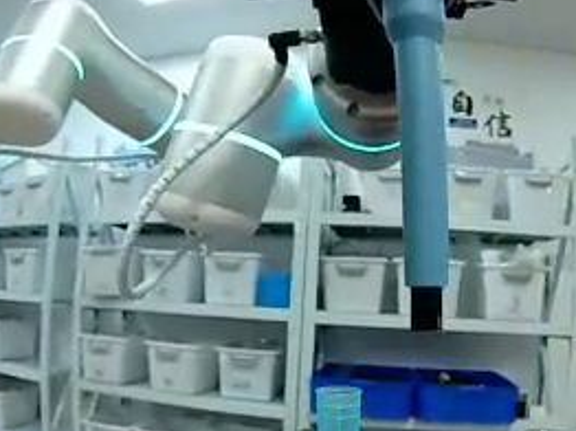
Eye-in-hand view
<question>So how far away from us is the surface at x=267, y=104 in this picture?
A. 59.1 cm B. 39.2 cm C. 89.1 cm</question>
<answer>B.</answer>
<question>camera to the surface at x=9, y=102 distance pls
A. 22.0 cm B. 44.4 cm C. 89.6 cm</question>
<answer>B.</answer>
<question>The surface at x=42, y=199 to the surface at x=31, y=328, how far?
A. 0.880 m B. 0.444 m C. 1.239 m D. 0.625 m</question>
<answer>A.</answer>
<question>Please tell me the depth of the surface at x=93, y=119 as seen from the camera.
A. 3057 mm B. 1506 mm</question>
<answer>A.</answer>
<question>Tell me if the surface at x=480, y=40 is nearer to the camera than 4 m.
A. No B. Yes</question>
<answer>B.</answer>
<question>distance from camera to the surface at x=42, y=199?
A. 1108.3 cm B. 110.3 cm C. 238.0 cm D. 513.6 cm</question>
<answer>C.</answer>
